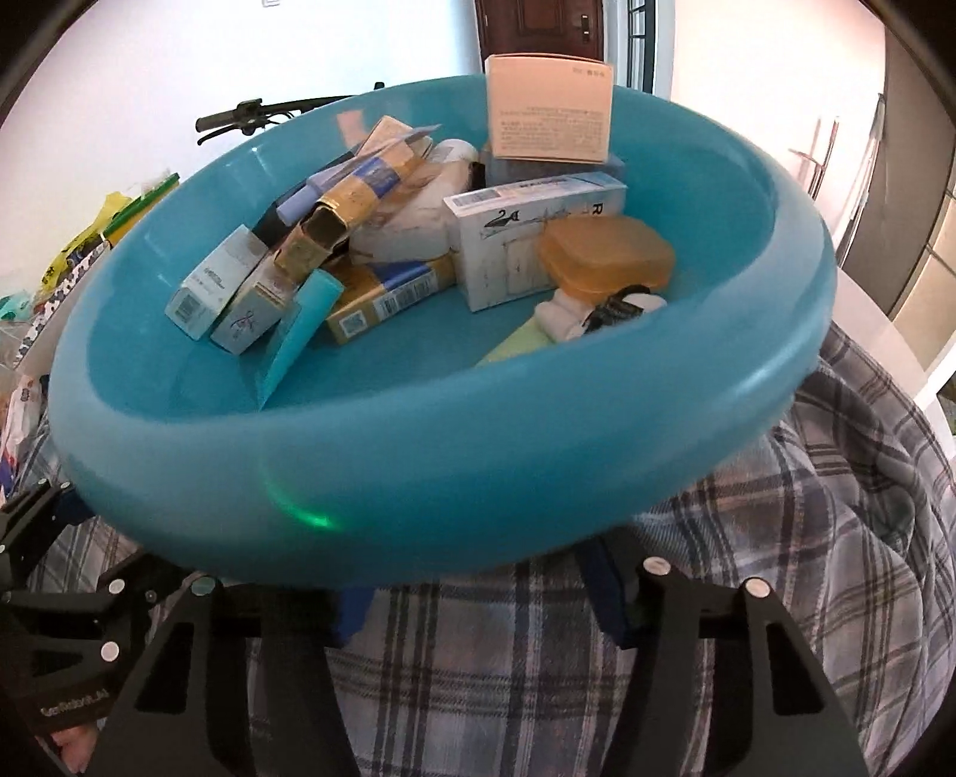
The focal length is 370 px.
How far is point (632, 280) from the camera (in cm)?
13.4
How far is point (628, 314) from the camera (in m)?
0.117
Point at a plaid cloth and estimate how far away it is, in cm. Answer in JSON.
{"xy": [493, 673], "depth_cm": 9.4}
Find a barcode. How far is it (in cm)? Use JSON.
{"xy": [423, 287], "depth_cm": 18.0}
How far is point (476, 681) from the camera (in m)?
0.093
